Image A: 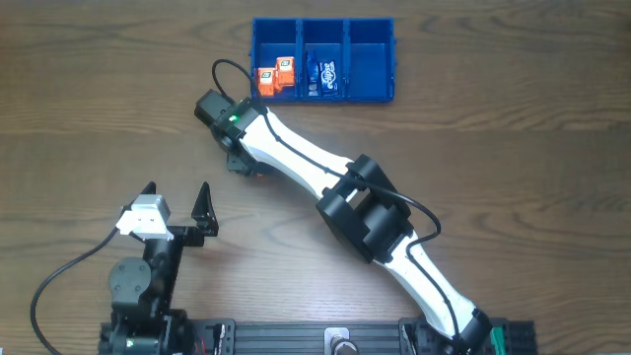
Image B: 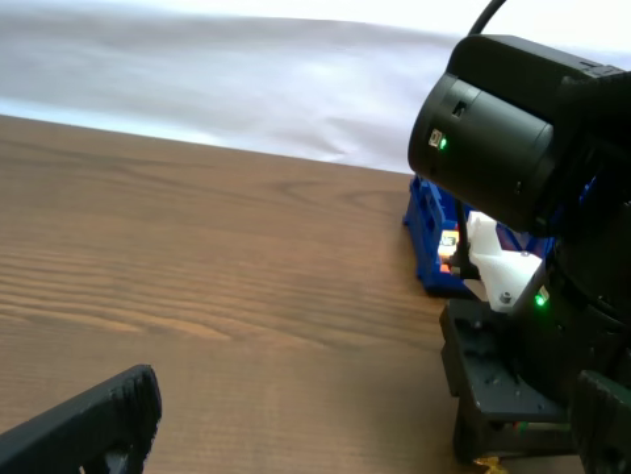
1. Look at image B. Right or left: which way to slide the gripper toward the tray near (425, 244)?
right
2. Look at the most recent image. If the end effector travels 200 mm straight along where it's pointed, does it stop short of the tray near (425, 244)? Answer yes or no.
Yes
